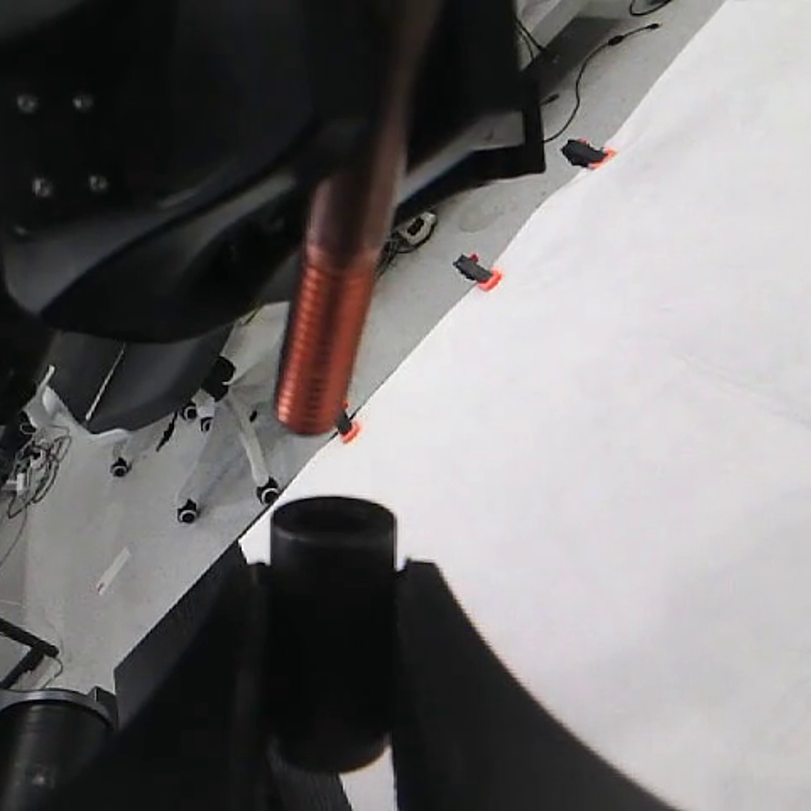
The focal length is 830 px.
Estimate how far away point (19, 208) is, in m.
0.115
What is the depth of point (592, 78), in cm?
256.1
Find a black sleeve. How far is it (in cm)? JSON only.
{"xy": [328, 634], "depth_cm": 10.2}
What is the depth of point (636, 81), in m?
2.363
